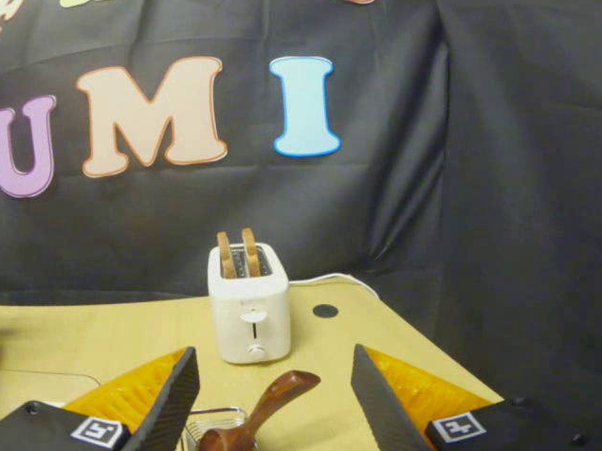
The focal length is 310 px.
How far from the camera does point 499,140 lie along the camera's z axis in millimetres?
678

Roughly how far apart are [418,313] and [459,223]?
34.9cm

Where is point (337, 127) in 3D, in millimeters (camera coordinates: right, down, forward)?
(98, -293, 766)

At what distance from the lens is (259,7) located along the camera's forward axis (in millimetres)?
634

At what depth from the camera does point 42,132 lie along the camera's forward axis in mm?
544

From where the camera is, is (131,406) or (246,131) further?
(246,131)

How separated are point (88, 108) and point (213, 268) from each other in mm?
566

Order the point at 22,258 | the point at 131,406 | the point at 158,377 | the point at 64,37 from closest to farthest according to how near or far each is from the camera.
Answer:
1. the point at 131,406
2. the point at 158,377
3. the point at 64,37
4. the point at 22,258

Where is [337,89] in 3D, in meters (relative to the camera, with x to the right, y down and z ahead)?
(0.103, -0.413, 0.744)

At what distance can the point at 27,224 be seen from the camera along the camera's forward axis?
589mm

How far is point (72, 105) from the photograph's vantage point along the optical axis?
55.3 cm

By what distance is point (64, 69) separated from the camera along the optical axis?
51.0cm

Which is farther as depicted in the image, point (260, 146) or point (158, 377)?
point (260, 146)

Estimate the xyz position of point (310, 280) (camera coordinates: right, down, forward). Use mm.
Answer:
(25, 159, 760)

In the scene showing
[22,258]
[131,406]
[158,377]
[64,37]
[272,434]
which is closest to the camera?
[131,406]

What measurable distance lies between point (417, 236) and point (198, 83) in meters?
0.769

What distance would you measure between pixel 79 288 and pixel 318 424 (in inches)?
29.82

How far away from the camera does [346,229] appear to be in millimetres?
815

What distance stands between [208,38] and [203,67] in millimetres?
103

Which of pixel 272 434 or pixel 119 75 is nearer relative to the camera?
pixel 272 434

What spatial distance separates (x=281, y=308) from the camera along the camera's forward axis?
452 millimetres

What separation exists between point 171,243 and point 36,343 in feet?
1.497

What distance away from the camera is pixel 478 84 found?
0.702 metres
